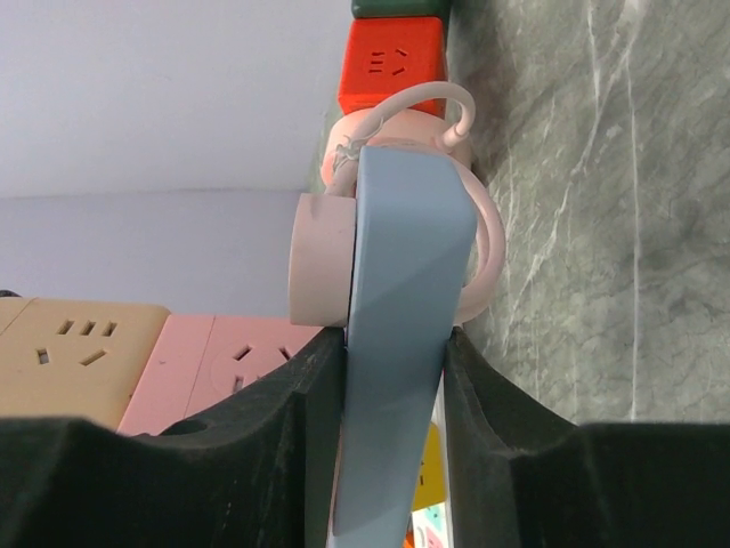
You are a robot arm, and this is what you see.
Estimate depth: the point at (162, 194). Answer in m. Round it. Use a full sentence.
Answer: Seen from the camera, the point at (162, 194) lies at a depth of 0.91 m.
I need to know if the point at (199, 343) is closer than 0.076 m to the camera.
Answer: No
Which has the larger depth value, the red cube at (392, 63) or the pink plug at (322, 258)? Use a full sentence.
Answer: Of the two, the red cube at (392, 63) and the pink plug at (322, 258), the farther is the red cube.
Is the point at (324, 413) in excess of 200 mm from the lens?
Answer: No
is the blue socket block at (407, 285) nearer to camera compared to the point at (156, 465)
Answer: No
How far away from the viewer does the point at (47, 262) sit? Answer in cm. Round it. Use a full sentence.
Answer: The range from the camera to the point at (47, 262) is 84 cm.
